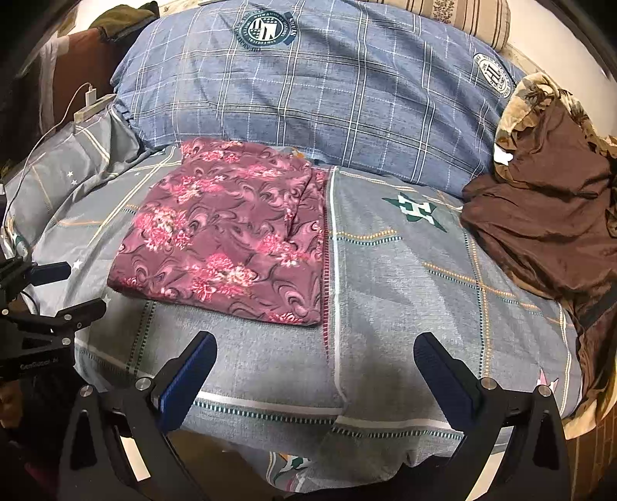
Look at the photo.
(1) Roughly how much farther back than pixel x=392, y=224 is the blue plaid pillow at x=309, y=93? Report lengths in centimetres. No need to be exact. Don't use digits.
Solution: twelve centimetres
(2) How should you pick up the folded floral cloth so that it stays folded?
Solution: Grip all the layers together, gently
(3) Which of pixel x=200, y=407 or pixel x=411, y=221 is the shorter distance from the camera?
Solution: pixel x=200, y=407
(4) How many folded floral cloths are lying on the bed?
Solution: There is one folded floral cloth.
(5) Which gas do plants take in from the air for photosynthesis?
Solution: Carbon dioxide
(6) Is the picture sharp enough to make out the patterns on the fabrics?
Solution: Yes, it's fairly sharp
